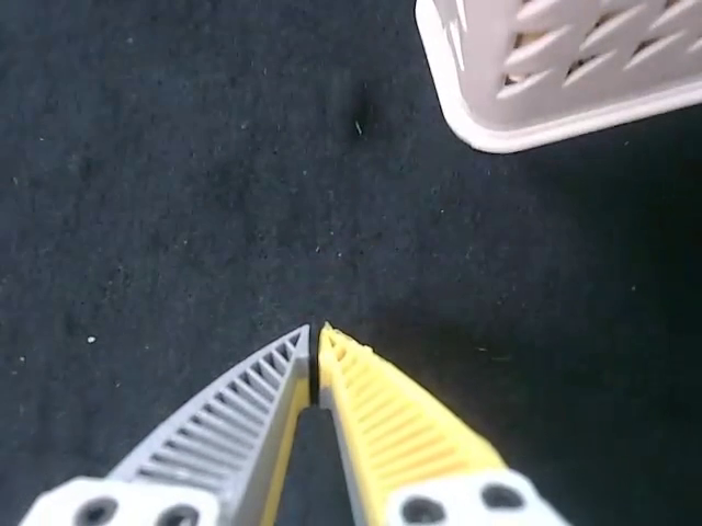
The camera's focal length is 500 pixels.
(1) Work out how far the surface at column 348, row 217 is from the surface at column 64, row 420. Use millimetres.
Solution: They're about 112 millimetres apart.
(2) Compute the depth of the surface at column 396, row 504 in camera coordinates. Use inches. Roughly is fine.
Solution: 3 inches from the camera.
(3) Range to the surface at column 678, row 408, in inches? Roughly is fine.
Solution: It's 5 inches away.
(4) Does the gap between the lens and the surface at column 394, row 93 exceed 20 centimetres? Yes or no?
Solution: no
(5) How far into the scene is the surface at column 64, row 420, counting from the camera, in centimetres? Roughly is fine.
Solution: 16 centimetres, roughly.
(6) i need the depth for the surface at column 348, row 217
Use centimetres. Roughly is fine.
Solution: The camera is 16 centimetres from the surface at column 348, row 217.
